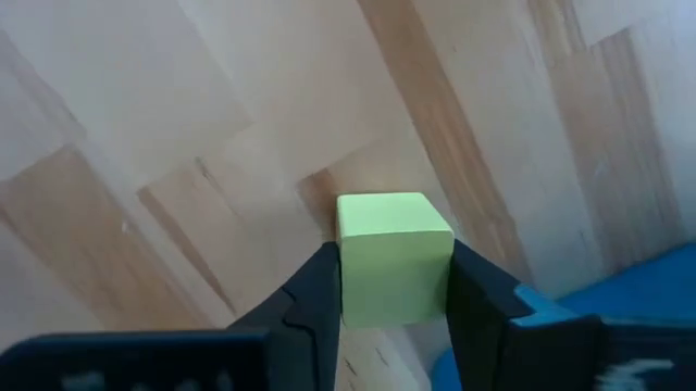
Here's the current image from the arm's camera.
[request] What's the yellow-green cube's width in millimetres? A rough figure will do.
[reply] roughly 29 millimeters
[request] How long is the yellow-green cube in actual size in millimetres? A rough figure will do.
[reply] Around 42 millimeters long.
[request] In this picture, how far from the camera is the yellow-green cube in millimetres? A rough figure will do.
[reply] The camera is 92 millimeters from the yellow-green cube.
